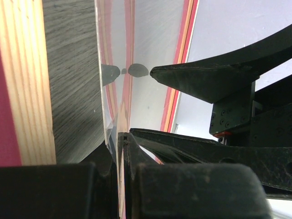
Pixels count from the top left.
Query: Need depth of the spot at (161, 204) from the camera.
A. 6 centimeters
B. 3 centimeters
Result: B
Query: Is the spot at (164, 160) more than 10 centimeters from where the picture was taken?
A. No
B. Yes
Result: B
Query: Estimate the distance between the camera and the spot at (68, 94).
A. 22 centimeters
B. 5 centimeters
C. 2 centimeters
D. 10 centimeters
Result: D
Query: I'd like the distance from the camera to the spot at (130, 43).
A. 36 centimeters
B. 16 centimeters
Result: B
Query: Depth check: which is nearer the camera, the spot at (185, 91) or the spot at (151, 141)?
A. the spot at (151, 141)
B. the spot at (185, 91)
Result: A
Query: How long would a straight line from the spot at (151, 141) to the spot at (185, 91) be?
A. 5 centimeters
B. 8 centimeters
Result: B
